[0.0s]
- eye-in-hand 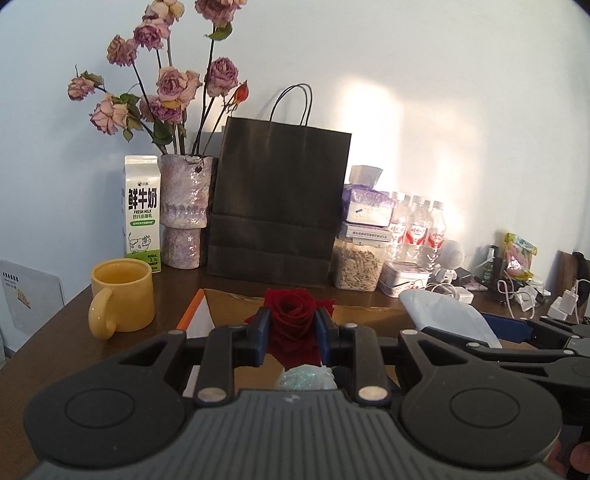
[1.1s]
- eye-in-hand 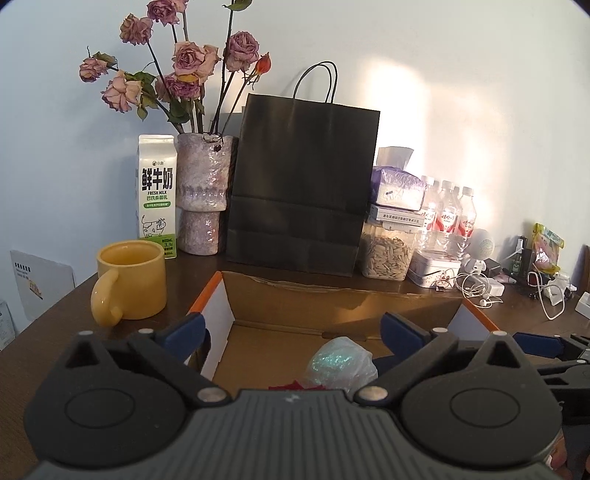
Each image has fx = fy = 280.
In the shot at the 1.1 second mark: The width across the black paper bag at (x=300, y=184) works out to 252 millimetres.
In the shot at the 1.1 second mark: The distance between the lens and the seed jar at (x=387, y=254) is 520 millimetres.
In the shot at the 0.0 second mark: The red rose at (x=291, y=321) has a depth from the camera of 141 millimetres.
